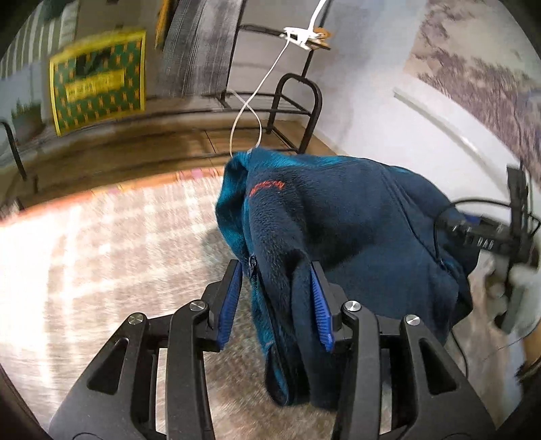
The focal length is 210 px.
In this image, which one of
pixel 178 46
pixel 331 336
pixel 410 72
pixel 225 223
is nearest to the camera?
pixel 331 336

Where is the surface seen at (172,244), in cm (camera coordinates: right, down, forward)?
(-8.5, 2.7, 16.0)

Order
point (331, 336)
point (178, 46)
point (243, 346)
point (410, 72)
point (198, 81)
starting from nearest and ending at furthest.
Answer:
1. point (331, 336)
2. point (243, 346)
3. point (178, 46)
4. point (198, 81)
5. point (410, 72)

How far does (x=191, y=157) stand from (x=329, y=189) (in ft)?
2.468

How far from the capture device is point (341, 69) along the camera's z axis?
0.955 meters

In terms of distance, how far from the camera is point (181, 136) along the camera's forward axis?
34.78 inches

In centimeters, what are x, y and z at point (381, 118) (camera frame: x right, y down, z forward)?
(53.2, -46.2, 84.8)

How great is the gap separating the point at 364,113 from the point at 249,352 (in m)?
1.131

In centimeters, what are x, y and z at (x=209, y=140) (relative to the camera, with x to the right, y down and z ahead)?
(-30.5, -34.1, 91.8)

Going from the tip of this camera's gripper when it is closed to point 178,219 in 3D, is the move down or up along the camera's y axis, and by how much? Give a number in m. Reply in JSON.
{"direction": "up", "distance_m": 0.028}

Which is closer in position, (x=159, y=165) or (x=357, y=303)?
(x=357, y=303)

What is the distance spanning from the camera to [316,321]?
85mm

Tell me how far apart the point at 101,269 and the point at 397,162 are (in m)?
1.058

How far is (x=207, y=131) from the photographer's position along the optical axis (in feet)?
3.183

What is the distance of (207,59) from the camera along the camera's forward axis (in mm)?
403

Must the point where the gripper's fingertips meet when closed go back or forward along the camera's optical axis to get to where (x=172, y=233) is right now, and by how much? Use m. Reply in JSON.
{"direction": "forward", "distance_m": 0.037}

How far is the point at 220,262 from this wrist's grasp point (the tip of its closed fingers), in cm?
5.2

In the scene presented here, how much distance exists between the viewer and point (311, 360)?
76 millimetres

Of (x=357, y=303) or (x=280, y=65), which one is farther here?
(x=280, y=65)

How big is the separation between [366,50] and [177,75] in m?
0.976

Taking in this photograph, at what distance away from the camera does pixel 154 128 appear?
86.0cm

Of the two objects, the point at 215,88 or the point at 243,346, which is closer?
the point at 243,346

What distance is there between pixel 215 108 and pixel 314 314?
70.4 cm

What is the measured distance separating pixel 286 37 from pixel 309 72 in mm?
752

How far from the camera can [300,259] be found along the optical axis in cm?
10.7

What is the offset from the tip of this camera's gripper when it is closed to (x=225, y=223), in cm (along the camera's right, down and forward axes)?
(-3.8, -2.6, 3.3)

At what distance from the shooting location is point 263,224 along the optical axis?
4.43 inches
